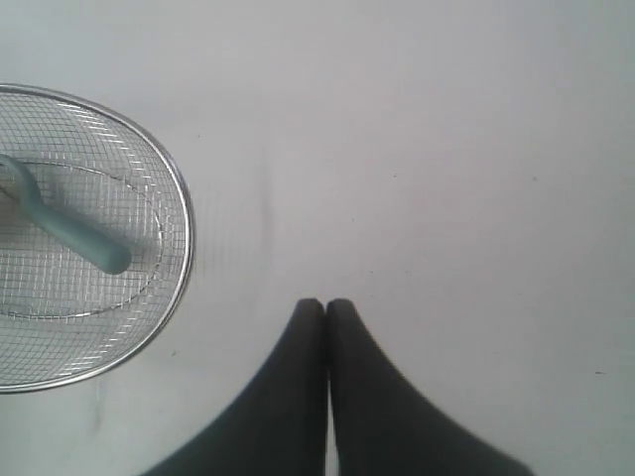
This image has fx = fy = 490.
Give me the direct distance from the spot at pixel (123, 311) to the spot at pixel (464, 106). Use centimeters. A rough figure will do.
32 cm.
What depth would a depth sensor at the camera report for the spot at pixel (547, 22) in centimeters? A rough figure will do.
38 cm.
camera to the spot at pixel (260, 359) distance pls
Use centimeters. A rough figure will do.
38 cm.
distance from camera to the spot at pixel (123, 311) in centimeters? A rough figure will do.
39 cm.
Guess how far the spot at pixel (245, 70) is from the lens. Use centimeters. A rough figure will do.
40 cm.
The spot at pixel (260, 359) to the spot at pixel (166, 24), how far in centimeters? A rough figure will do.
29 cm.
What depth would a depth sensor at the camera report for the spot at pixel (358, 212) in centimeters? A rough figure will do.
38 cm.
